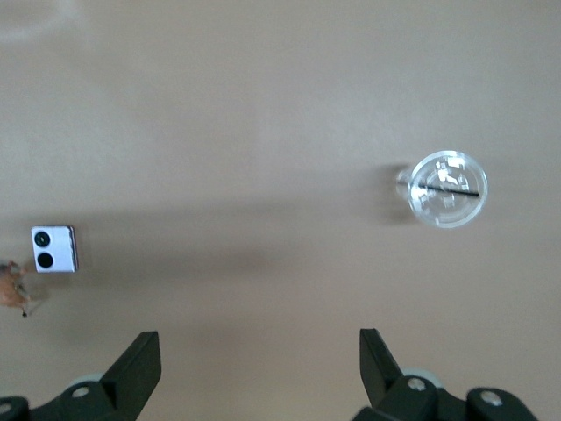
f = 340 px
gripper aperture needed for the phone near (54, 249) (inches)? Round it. The phone near (54, 249) has a width of 3 inches.
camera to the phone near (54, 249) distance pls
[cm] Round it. The range from the camera to the phone near (54, 249) is 62 centimetres.
